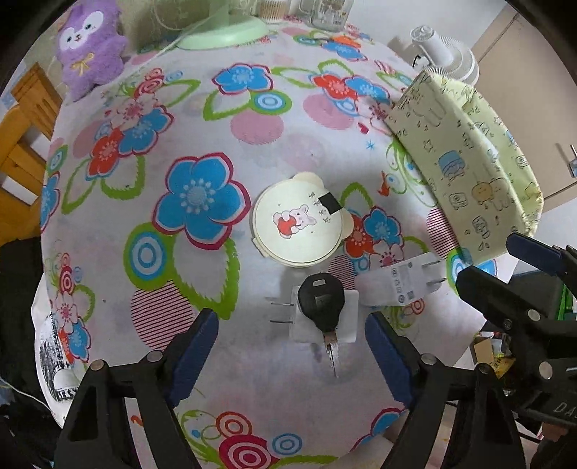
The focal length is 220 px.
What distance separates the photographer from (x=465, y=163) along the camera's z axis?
15.1 cm

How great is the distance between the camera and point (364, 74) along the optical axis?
25.3 centimetres

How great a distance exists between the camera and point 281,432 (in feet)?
0.462

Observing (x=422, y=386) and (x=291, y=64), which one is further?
(x=291, y=64)

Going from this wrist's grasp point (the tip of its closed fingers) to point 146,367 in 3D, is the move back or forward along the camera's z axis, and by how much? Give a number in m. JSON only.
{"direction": "back", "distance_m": 0.067}

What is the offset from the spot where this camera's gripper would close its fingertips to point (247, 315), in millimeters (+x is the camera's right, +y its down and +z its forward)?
(-32, 13, 29)

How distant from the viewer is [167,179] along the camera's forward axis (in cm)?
17.3

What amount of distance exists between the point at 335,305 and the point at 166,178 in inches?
7.05

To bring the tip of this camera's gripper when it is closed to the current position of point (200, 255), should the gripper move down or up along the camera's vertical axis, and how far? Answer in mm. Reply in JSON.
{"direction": "up", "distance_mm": 32}

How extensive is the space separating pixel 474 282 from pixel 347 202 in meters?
0.135

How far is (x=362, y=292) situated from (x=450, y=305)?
11.8 cm

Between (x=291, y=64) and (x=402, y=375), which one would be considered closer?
(x=402, y=375)

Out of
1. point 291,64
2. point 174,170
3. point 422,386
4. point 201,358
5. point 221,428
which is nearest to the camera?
point 422,386

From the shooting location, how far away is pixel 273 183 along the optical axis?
0.609 ft

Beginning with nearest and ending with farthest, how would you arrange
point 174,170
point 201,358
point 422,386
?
point 422,386, point 201,358, point 174,170

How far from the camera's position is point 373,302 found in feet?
0.508

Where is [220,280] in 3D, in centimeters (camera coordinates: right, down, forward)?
(-5.3, 2.1, 16.2)

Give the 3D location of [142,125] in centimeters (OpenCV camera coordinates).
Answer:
(-17.0, -14.5, 18.1)

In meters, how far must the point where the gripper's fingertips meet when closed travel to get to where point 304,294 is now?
0.015

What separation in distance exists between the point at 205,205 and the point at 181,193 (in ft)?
0.086

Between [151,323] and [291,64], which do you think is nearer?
[151,323]

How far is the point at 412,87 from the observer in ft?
0.526

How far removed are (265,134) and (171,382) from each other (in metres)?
0.213

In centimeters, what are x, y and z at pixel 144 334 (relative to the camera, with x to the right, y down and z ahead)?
(-11.8, 6.7, 14.2)

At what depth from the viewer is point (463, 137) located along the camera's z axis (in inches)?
5.42

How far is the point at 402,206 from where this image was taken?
0.202 m

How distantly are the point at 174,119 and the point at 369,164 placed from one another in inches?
8.57
